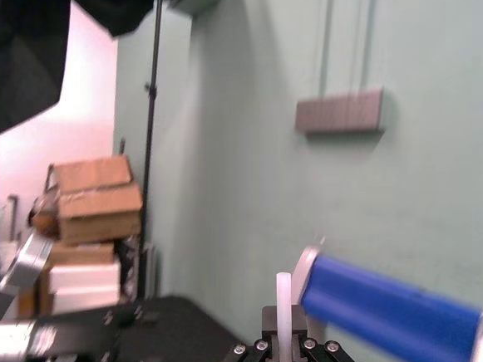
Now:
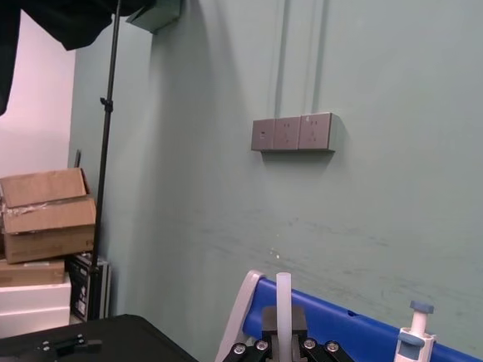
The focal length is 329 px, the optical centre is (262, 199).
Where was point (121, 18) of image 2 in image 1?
[163, 3]
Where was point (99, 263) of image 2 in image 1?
[145, 246]
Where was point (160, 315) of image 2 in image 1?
[203, 297]
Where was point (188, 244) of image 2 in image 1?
[230, 228]
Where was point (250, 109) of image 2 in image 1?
[293, 89]
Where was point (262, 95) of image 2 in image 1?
[306, 75]
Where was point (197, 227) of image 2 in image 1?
[239, 210]
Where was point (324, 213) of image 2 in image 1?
[373, 196]
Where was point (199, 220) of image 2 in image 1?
[241, 204]
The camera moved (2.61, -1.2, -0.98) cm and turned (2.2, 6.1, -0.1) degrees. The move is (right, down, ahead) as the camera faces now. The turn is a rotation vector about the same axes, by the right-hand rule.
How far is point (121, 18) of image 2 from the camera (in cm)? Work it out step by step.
Same point in image 1: (163, 3)
Lens distortion: small
With the camera's turn undone = (163, 3) rotated by (-2.2, -6.1, 0.1) degrees = (126, 12)
Parallax in y = 12 − 18 = -6 px, too small to triangulate
Estimated depth ≈ 169.7 cm
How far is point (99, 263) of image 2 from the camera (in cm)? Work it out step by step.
Same point in image 1: (145, 246)
Lens distortion: small
With the camera's turn undone = (145, 246) rotated by (-2.2, -6.1, 0.1) degrees = (103, 261)
Parallax in x = 103 − 99 = 4 px, too small to triangulate
Estimated depth ≈ 158.2 cm
